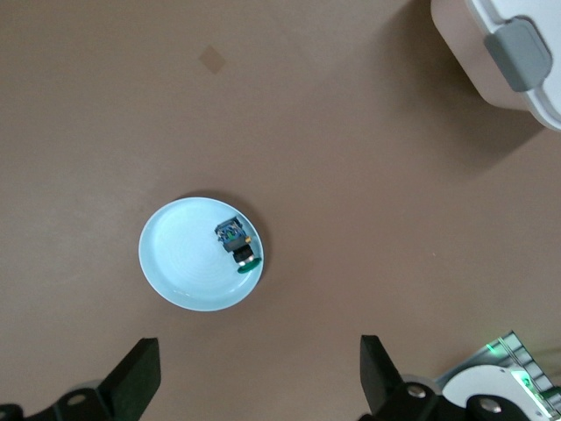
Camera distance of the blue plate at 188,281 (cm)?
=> about 53 cm
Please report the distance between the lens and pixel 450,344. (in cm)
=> about 58 cm
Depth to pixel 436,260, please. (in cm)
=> about 53 cm
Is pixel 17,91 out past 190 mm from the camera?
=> yep
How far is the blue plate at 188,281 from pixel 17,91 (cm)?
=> about 35 cm
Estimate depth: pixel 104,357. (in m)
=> about 0.57 m
